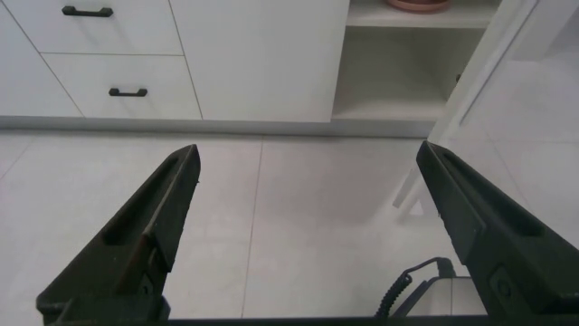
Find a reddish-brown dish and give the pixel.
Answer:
[418, 4]

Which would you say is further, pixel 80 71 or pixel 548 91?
pixel 548 91

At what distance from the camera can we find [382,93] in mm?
945

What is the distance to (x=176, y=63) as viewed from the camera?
742 millimetres

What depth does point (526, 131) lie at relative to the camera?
3.421 ft

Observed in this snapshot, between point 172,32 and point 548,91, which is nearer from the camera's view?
point 172,32

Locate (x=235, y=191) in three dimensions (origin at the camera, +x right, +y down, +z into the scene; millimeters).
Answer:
(-153, 70, 853)

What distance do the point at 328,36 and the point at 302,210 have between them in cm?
44.4

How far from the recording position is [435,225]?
79.5 cm

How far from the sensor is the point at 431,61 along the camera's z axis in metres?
1.014

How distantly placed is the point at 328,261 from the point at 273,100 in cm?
45.0

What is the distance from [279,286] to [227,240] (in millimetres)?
177

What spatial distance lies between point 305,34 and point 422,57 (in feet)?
1.987

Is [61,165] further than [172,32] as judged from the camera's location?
Yes

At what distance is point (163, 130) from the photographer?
997 millimetres

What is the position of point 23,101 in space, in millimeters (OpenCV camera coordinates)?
(-775, -191, 856)

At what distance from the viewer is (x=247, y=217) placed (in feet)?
2.622

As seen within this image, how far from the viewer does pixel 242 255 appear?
0.732 meters
